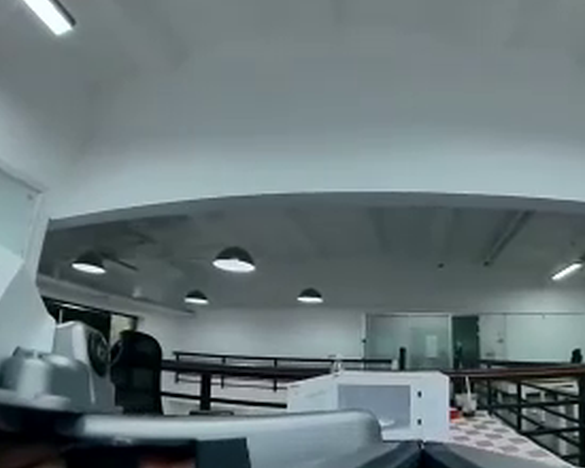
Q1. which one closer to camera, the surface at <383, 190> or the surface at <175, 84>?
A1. the surface at <383, 190>

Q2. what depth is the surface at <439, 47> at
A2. 8.0 ft

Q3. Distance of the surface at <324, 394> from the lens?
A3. 3.3 ft

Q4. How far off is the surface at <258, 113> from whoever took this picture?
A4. 9.1 ft

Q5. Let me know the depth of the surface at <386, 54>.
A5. 8.5 ft

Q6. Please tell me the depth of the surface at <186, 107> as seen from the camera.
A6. 10.2 ft

